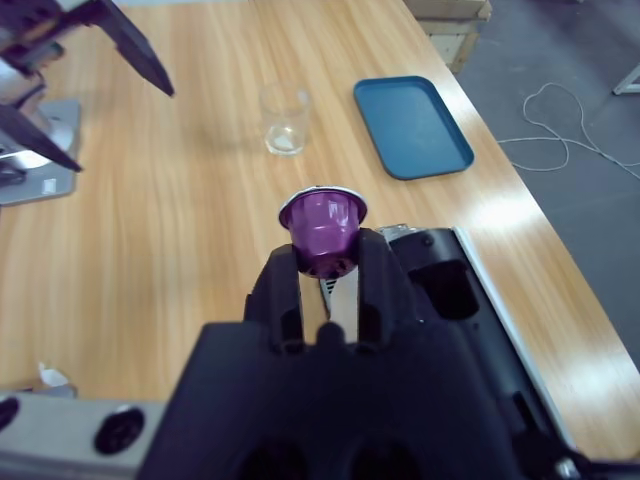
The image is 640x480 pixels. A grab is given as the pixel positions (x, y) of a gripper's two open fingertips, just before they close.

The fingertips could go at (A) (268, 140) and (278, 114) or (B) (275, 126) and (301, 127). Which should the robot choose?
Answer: A

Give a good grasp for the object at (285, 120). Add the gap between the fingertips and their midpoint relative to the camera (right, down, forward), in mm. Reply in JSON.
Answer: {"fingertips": [[255, 110], [314, 113]], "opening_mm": 90, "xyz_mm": [-67, -221, 460]}

